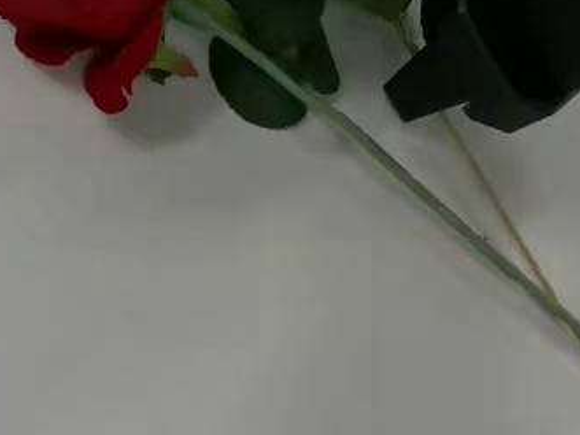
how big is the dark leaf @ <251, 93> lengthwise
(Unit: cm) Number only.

4.4

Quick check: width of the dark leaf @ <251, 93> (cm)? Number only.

2.0

